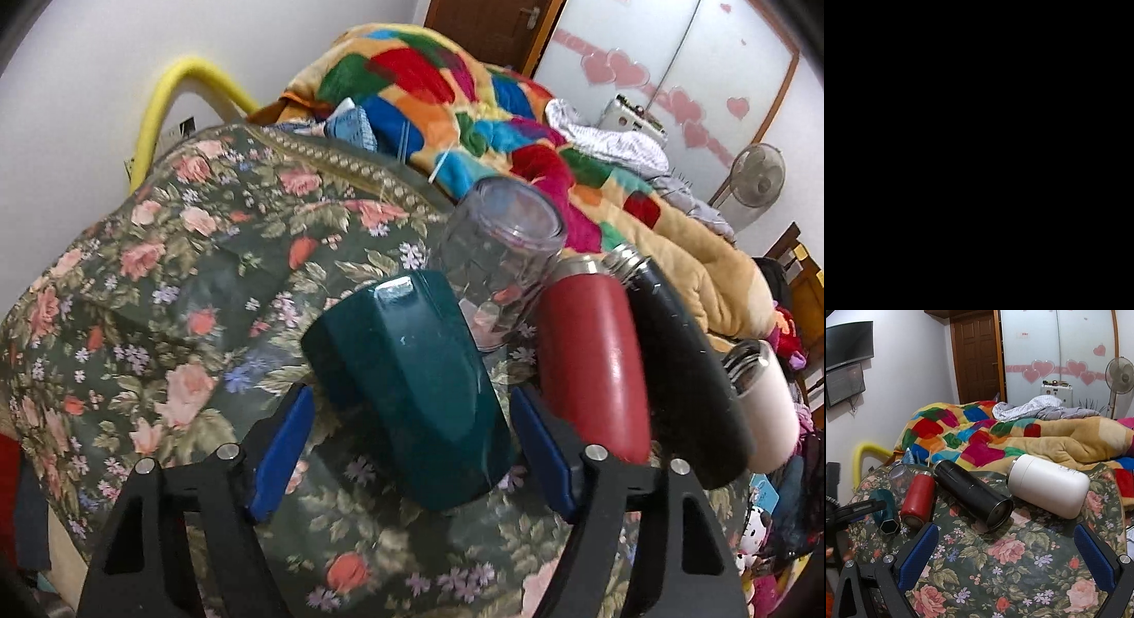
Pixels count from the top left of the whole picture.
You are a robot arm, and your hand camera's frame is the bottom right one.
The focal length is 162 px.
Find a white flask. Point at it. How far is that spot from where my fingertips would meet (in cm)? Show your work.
Where the fingertips would meet: at (1005, 524), depth: about 12.9 cm
White flask: at (1049, 484), depth: about 24.9 cm
Forward = object depth - fingertip depth = 24.9 - 12.9 = 12.0 cm
Right of the fingertips: about 6.9 cm
Down from the fingertips: about -2.9 cm
Distance = sqrt(forward^2 + right^2 + down^2) = sqrt(12.0^2 + 6.9^2 + (-2.9)^2) = 14.1 cm
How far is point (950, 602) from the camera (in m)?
0.180
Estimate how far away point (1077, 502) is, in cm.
22.9
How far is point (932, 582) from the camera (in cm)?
20.4
